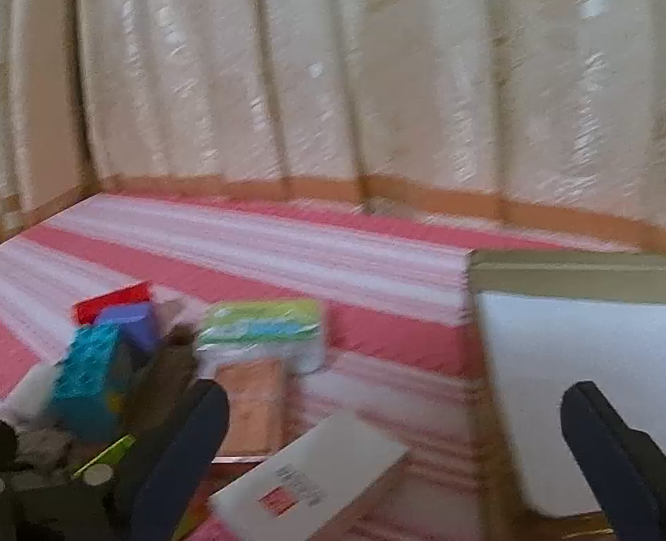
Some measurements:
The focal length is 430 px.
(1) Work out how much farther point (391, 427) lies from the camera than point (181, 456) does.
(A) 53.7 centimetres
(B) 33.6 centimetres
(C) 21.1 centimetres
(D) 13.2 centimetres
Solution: (D)
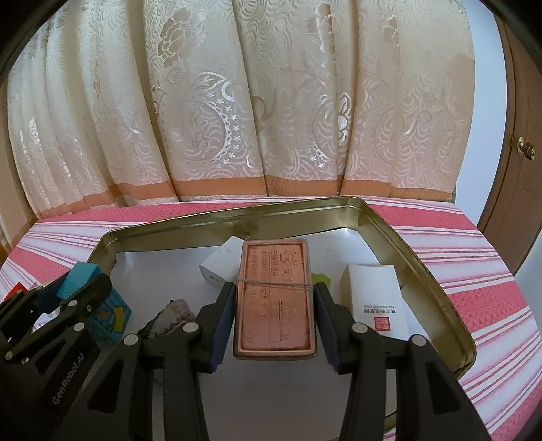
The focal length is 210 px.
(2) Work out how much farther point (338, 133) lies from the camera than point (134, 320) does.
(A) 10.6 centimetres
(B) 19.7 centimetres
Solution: (A)
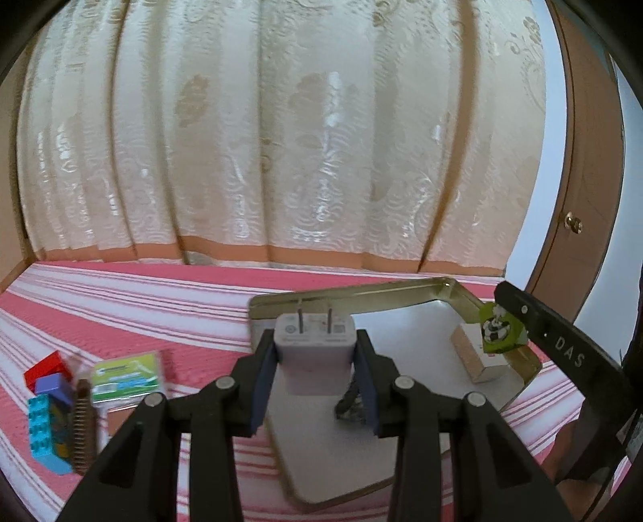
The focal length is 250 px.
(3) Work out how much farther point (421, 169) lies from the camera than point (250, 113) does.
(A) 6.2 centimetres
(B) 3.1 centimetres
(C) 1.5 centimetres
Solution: (A)
